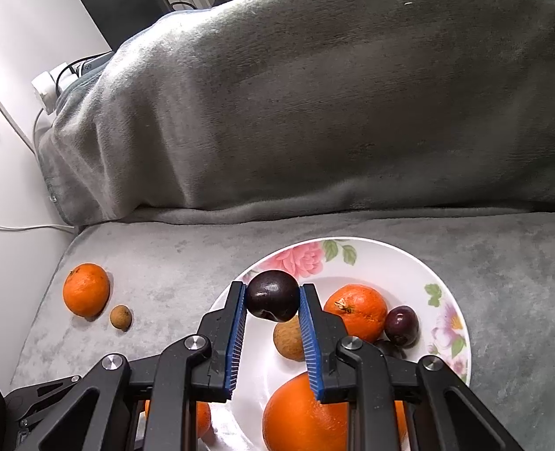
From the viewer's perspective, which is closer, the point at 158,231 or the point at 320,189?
the point at 320,189

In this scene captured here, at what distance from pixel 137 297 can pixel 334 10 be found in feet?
1.070

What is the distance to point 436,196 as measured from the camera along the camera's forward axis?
20.0cm

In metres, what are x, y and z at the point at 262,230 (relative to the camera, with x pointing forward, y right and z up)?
(0.269, -0.015, -0.005)

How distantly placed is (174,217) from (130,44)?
0.222 m

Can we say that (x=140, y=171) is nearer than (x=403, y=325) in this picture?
No

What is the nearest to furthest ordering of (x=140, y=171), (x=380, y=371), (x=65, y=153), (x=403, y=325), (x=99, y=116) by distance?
(x=380, y=371) → (x=403, y=325) → (x=99, y=116) → (x=140, y=171) → (x=65, y=153)

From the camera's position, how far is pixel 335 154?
20.3cm

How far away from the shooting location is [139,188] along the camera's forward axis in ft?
1.024

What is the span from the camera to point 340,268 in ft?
0.620

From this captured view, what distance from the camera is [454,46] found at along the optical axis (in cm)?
10.6

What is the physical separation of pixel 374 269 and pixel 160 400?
156 mm

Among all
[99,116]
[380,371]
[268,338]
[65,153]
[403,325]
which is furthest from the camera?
[65,153]

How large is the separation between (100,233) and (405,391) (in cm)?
49.1

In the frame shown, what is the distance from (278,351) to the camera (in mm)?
169

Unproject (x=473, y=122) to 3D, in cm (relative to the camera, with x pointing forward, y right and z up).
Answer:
(13.9, 13.3, 6.9)

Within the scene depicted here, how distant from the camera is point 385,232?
21.6 centimetres

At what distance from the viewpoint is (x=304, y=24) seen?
0.128 meters

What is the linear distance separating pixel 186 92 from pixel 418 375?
0.214m

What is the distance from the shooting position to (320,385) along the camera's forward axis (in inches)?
2.60

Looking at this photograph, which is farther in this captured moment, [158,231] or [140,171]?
[158,231]

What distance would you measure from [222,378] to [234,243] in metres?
0.208

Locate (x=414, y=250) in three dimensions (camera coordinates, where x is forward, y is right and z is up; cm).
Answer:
(19.4, 10.7, -2.0)
